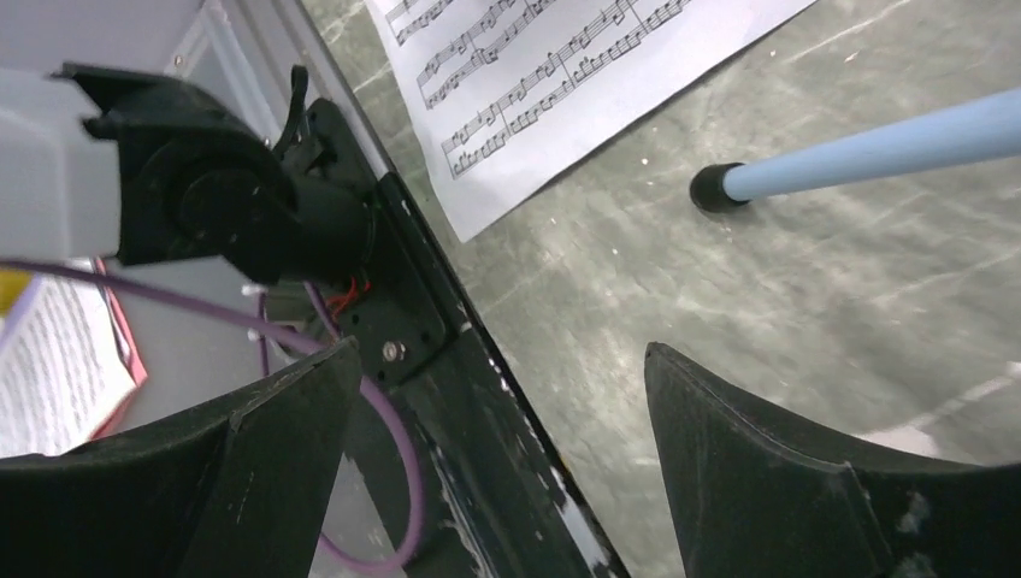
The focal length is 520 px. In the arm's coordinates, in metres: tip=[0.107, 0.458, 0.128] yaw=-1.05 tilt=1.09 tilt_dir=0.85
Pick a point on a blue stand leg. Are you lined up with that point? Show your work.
Blue stand leg: at (969, 133)
Spot straight below the gripper: (635, 351)
Error right in the image: about 0.111 m
Error up in the image: about 0.046 m
Image right, in the arm's axes = (cos(yaw), sin(yaw)) = (cos(-1.05), sin(-1.05)) = (0.498, -0.867)
Image up, in the arm's axes = (-sin(yaw), cos(yaw)) = (0.867, 0.498)
Move = error right * image right + error up * image up = 0.111 * (0.498, -0.867) + 0.046 * (0.867, 0.498) = (0.095, -0.073) m
Goal = tip + move = (0.107, 0.458) + (0.095, -0.073) = (0.202, 0.385) m
Length of the move = sqrt(0.095^2 + (-0.073)^2) = 0.120 m
Lined up (within 0.02 m)? 0.120 >= 0.02, so no
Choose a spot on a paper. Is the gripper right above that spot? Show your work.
Paper: at (530, 75)
Spot straight below the gripper: (635, 351)
Error right in the image: about -0.052 m
Error up in the image: about 0.149 m
Image right, in the arm's axes = (cos(yaw), sin(yaw)) = (cos(-1.05), sin(-1.05)) = (0.498, -0.867)
Image up, in the arm's axes = (-sin(yaw), cos(yaw)) = (0.867, 0.498)
Move = error right * image right + error up * image up = -0.052 * (0.498, -0.867) + 0.149 * (0.867, 0.498) = (0.103, 0.119) m
Goal = tip + move = (0.107, 0.458) + (0.103, 0.119) = (0.210, 0.577) m
Length of the move = sqrt(0.103^2 + 0.119^2) = 0.157 m
Lined up (within 0.02 m)? 0.157 >= 0.02, so no
